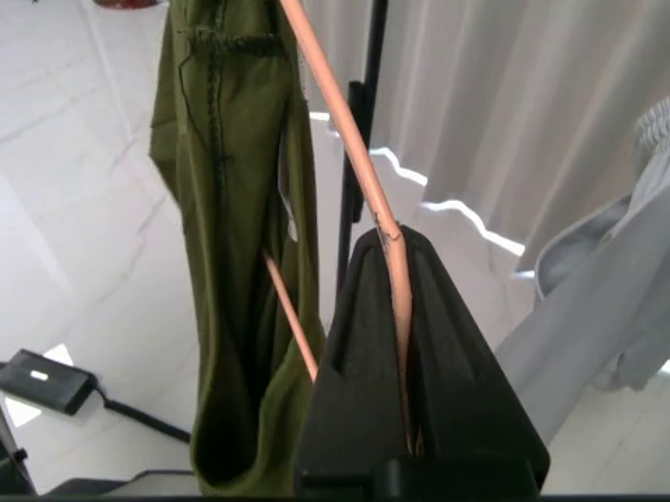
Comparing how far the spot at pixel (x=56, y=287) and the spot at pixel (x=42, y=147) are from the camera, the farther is the spot at pixel (x=42, y=147).
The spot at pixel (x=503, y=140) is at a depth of 135 centimetres.
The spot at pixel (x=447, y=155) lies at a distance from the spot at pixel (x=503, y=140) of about 20 centimetres.
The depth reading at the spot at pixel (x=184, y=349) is 121 centimetres.
